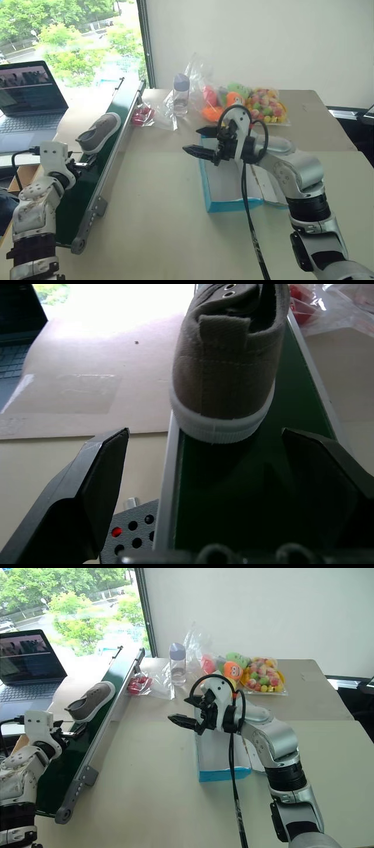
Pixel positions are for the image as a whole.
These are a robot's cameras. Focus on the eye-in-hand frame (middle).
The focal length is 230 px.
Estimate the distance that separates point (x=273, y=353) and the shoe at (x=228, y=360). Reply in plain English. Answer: The straight-line distance between point (x=273, y=353) and the shoe at (x=228, y=360) is 1.5 cm.
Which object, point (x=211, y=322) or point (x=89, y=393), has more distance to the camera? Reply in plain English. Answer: Comparing point (x=211, y=322) with point (x=89, y=393), the object at greater depth is point (x=89, y=393).
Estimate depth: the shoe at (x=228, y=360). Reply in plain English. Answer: Measured from the camera, the shoe at (x=228, y=360) is 8.2 cm away.
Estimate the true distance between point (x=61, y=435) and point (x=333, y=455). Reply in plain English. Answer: Point (x=61, y=435) and point (x=333, y=455) are 19.4 cm apart.
